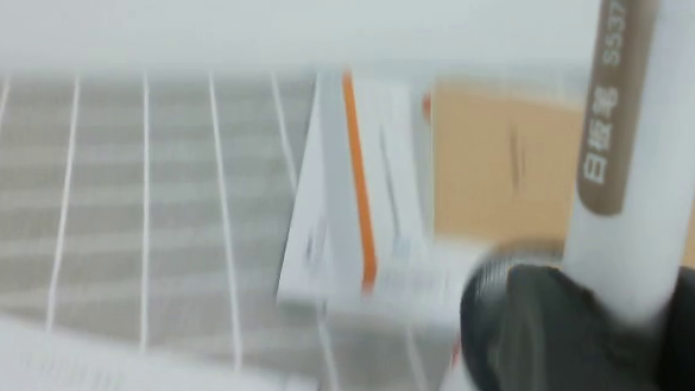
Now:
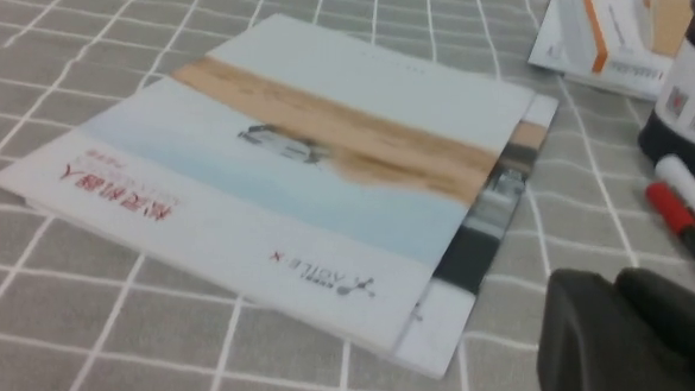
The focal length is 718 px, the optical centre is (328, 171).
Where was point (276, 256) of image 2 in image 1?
out of view
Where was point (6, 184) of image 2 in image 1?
out of view
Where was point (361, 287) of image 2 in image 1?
out of view
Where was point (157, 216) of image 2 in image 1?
out of view
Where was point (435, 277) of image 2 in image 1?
out of view
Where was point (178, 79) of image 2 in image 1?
out of view
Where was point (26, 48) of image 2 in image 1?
out of view
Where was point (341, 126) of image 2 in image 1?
out of view
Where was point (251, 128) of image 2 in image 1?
out of view
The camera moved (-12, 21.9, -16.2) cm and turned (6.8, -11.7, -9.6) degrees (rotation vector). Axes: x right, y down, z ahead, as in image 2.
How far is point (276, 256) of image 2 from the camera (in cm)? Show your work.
In image 1: out of view, so can't triangulate
Estimated depth ≈ 34.4 cm
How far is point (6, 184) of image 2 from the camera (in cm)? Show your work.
In image 1: out of view, so can't triangulate
Estimated depth ≈ 36.9 cm
